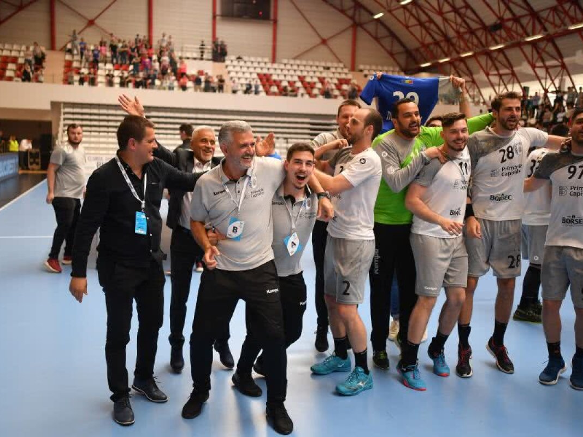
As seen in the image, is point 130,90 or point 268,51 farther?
point 268,51

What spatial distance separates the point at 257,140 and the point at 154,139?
2.52 feet

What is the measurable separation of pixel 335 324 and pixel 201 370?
1.10m

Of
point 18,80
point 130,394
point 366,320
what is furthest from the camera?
point 18,80

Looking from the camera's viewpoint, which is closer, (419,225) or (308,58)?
(419,225)

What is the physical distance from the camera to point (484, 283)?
6.85 metres

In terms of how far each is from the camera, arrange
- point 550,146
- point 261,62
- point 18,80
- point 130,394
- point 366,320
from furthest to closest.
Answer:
1. point 261,62
2. point 18,80
3. point 366,320
4. point 550,146
5. point 130,394

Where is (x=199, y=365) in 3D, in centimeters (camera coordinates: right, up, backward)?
(-56, -89, -322)

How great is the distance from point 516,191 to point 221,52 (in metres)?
24.5

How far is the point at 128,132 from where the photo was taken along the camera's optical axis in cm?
307

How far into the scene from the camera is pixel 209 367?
3264mm

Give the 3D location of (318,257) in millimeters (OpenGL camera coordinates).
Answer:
(224, -328, -4459)

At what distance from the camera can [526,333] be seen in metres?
4.92

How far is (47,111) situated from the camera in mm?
23054

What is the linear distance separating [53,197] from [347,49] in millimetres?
26068

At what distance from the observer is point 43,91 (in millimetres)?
22196

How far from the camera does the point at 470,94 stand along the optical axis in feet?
86.9

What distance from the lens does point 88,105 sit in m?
23.1

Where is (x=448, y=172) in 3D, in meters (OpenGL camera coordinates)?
(1.08, 0.31, -3.67)

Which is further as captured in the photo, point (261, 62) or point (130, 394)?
point (261, 62)

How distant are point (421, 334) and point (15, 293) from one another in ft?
14.2

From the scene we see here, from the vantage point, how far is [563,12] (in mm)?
20069

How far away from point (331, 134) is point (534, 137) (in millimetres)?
1620
